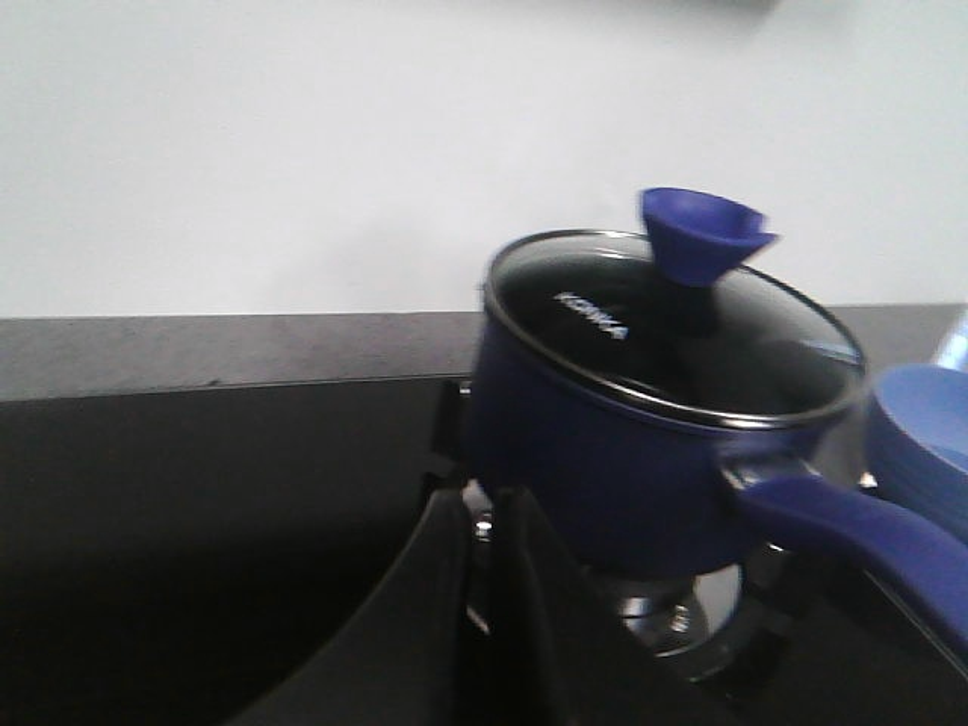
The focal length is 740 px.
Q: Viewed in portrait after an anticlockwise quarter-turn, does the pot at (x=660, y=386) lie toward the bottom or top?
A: top
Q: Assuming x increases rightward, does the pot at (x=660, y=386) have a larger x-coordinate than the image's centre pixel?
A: yes
